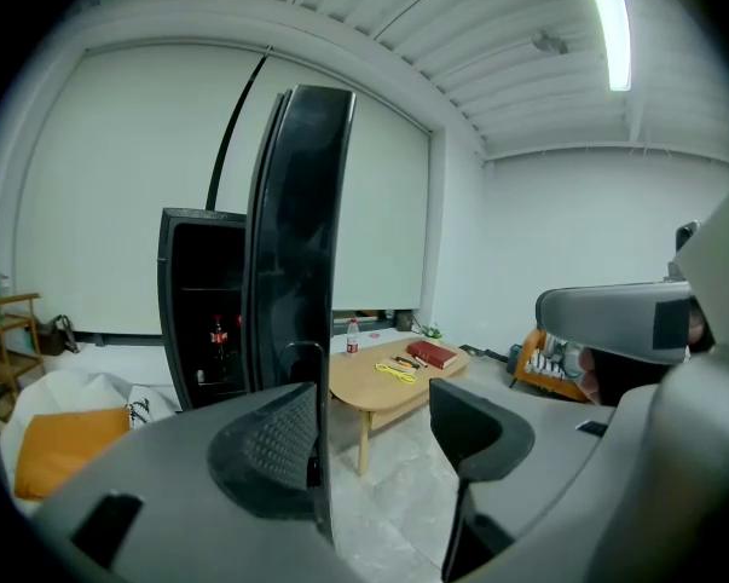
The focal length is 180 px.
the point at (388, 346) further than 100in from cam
no
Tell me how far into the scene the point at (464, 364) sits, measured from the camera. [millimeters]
about 960mm
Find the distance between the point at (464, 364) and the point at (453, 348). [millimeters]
about 194mm
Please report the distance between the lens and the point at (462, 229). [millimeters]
about 1761mm
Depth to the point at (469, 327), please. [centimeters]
about 216.0cm
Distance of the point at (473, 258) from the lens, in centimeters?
about 196.0cm
